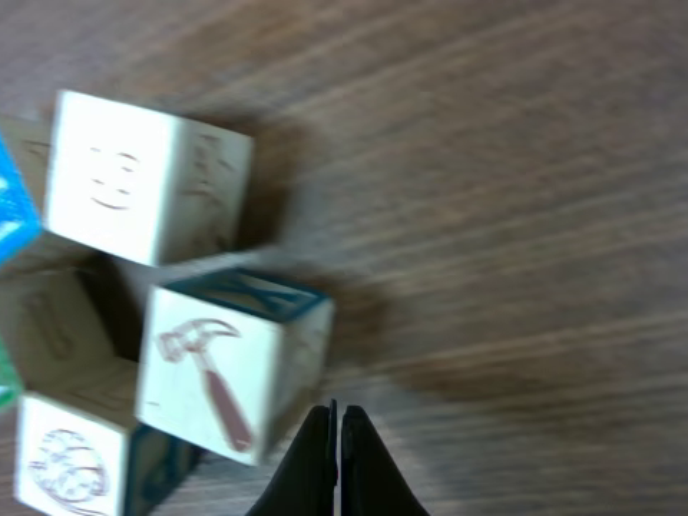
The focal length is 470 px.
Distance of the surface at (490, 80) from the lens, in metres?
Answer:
0.097 metres.
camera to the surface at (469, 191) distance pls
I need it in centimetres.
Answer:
10.1 centimetres.
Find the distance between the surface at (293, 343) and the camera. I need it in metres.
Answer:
0.091 metres.
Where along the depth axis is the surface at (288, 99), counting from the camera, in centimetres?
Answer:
11.1 centimetres.
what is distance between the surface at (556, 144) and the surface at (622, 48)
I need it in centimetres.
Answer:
2.1 centimetres.
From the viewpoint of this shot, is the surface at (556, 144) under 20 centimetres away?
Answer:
Yep.
